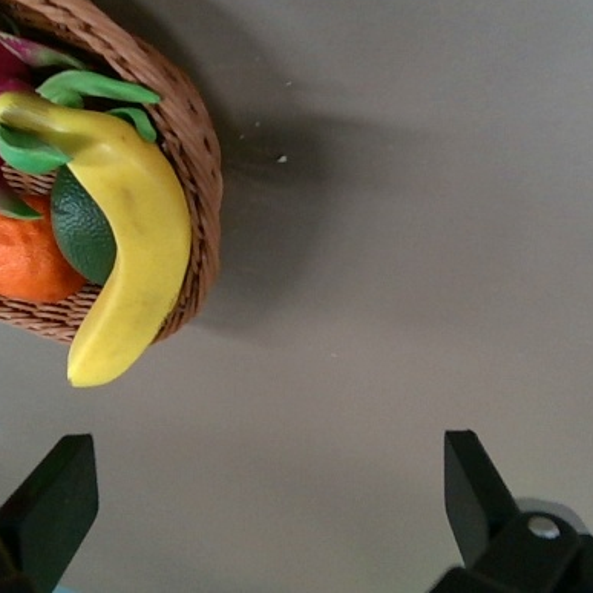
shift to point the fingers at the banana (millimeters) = 70 left / 73 up
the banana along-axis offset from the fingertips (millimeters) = 107
